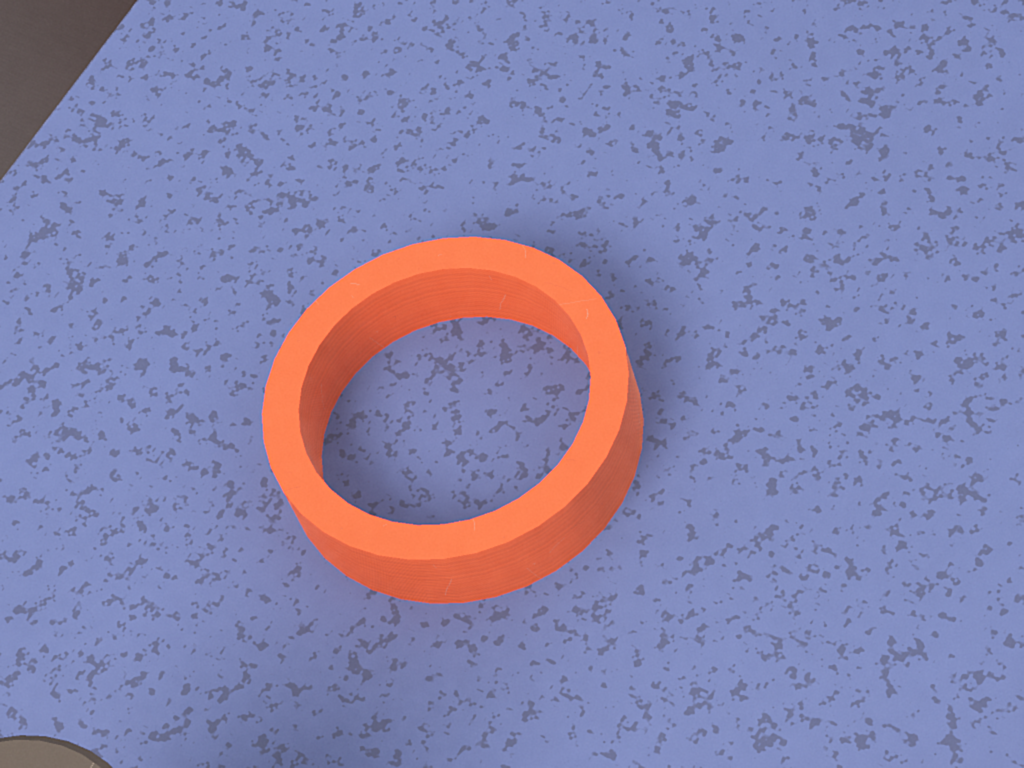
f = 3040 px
Input: The spot at (26, 736) — depth (mm)?
Output: About 655 millimetres from the camera.
Input: So is the spot at (299, 182) further from the camera than 700 millimetres, would you say?
Output: Yep
Input: Checking: how far is the spot at (435, 286) from my camera right now (mm)?
Output: It's roughly 800 millimetres from the lens.
